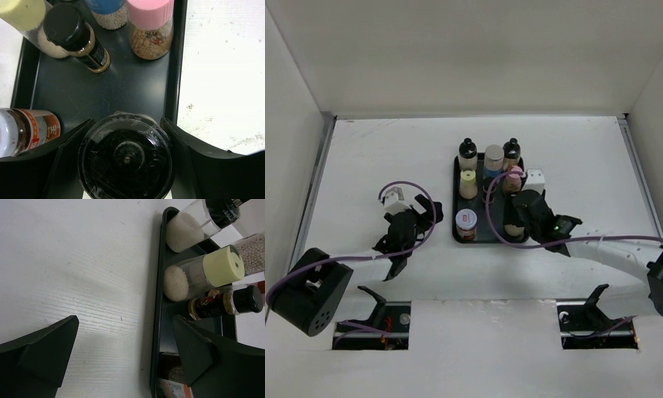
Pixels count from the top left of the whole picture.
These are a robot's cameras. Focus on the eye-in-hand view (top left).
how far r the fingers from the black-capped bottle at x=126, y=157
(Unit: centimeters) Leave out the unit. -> 6.0
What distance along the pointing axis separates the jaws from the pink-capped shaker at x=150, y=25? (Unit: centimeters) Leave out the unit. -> 8.0
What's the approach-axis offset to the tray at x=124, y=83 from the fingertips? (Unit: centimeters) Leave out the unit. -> 9.8
